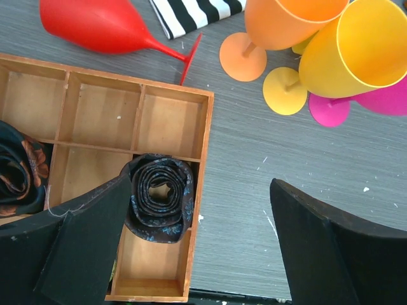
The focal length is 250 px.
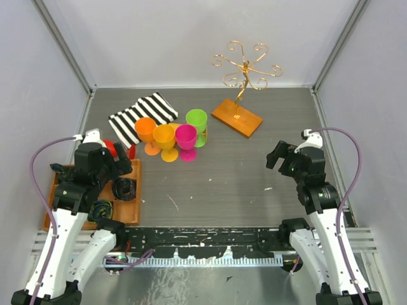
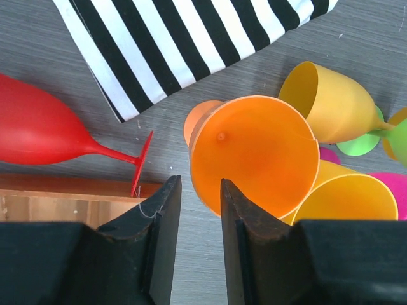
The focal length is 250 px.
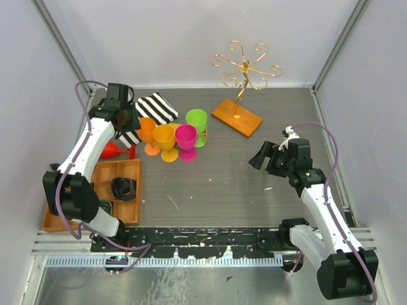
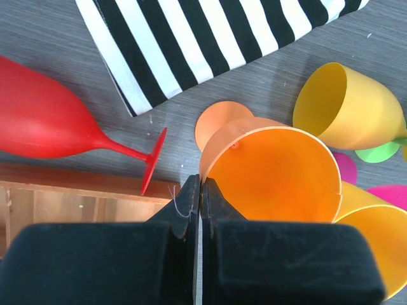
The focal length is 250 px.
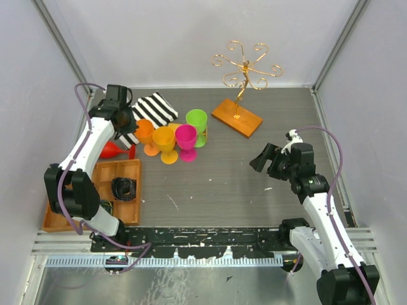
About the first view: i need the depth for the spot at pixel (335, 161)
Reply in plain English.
The picture puts the spot at pixel (335, 161) at a depth of 396 mm.

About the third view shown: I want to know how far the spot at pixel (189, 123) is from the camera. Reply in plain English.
The scene depth at the spot at pixel (189, 123) is 306 mm.

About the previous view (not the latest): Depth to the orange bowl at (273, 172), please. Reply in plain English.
Along the camera's viewing axis, the orange bowl at (273, 172) is 192 mm out.

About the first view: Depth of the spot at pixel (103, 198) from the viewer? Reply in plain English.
From where the picture was taken, the spot at pixel (103, 198) is about 108 mm away.

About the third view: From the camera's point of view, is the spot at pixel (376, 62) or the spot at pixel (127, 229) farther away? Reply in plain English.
Checking the spot at pixel (127, 229) against the spot at pixel (376, 62), the farther from the camera turns out to be the spot at pixel (376, 62).

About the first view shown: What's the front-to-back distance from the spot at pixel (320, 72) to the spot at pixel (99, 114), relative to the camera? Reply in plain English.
The camera's distance to the spot at pixel (99, 114) is greater than its distance to the spot at pixel (320, 72) by 84 mm.

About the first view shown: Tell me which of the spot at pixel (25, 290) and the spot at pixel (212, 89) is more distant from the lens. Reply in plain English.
Comparing the spot at pixel (212, 89) and the spot at pixel (25, 290), the more distant object is the spot at pixel (212, 89).

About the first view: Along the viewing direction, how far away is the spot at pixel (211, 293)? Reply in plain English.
Along the camera's viewing axis, the spot at pixel (211, 293) is 355 mm out.

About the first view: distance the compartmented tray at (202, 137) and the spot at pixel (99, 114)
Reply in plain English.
The compartmented tray at (202, 137) and the spot at pixel (99, 114) sit about 141 mm from each other.

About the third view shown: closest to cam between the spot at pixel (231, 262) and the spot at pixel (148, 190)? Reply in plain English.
Of the spot at pixel (148, 190) and the spot at pixel (231, 262), the one nearer the lens is the spot at pixel (231, 262).

